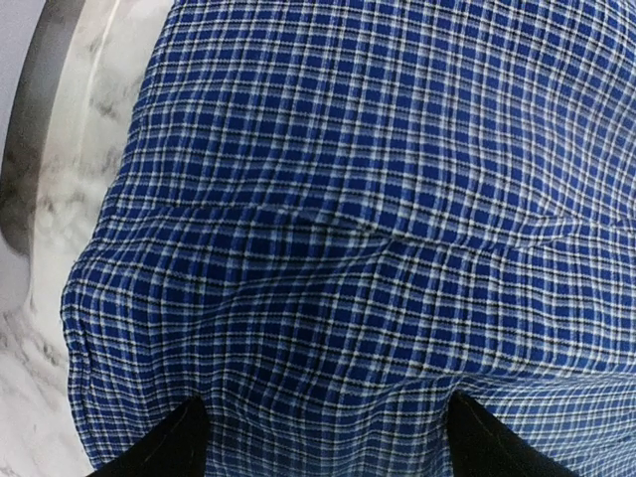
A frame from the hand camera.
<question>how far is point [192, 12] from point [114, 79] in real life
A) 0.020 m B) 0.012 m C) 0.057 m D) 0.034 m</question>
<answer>D) 0.034 m</answer>
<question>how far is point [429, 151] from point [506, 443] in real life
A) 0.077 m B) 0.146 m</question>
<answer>A) 0.077 m</answer>
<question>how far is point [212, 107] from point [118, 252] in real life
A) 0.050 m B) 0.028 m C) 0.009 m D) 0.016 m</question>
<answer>A) 0.050 m</answer>
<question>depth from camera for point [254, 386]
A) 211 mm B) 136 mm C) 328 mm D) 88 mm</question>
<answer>D) 88 mm</answer>
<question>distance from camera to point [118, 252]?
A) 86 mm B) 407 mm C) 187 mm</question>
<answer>A) 86 mm</answer>
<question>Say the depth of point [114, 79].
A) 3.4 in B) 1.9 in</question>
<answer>A) 3.4 in</answer>
